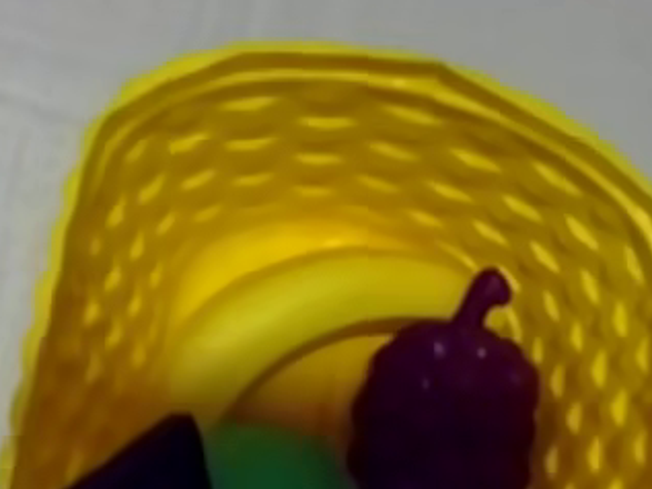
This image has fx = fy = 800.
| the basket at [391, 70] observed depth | 223 mm. |
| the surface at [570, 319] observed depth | 263 mm. |
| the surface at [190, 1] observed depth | 339 mm. |
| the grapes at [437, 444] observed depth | 243 mm. |
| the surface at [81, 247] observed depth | 198 mm. |
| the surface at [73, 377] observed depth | 197 mm. |
